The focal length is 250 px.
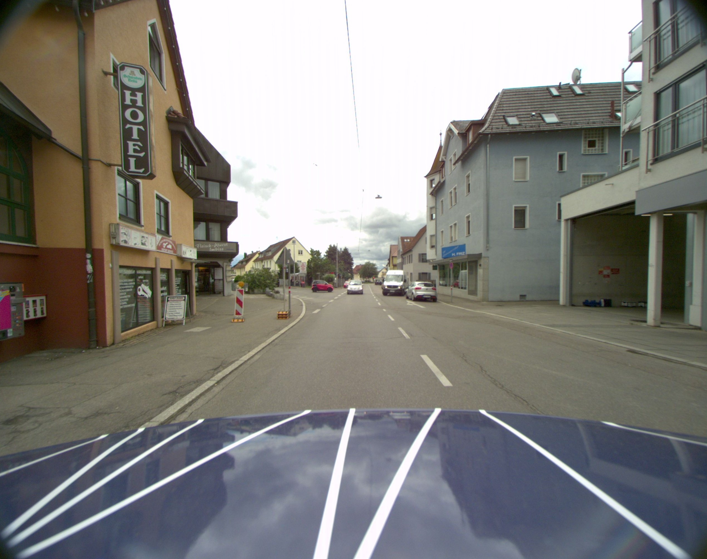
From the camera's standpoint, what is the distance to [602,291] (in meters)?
13.1

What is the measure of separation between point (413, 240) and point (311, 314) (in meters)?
42.5

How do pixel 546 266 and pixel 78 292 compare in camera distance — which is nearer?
pixel 78 292

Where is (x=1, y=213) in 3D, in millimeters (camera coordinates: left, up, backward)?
(7343, 1363, -5266)

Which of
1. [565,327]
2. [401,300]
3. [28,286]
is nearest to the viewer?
[28,286]

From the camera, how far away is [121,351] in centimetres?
600

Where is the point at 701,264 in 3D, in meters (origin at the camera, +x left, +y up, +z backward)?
(-10.74, 0.46, -7.83)

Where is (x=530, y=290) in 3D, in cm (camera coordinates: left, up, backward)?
(-1138, -72, -1628)

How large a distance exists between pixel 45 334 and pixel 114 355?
1383 mm

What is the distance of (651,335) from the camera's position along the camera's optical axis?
7492 mm

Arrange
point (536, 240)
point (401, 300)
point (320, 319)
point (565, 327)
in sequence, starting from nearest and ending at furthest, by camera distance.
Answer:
point (565, 327)
point (320, 319)
point (536, 240)
point (401, 300)

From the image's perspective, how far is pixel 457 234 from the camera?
22.0 meters

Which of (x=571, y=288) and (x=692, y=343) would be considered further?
(x=571, y=288)

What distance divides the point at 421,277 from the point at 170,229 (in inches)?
1455

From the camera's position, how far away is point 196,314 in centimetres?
1233

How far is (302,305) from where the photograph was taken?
56.2 ft

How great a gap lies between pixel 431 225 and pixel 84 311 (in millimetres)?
27572

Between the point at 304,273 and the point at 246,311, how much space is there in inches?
1687

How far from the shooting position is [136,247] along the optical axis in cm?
696

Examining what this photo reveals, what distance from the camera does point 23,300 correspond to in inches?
205

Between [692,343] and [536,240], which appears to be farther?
[536,240]

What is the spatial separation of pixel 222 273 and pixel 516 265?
21.0 meters

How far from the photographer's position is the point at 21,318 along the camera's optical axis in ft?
16.3
